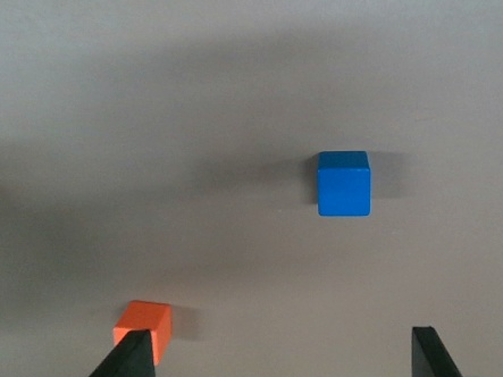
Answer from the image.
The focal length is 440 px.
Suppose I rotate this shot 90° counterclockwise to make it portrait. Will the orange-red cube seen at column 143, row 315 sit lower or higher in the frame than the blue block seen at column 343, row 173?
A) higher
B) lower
B
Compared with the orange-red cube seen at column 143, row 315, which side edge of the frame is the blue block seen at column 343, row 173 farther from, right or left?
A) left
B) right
A
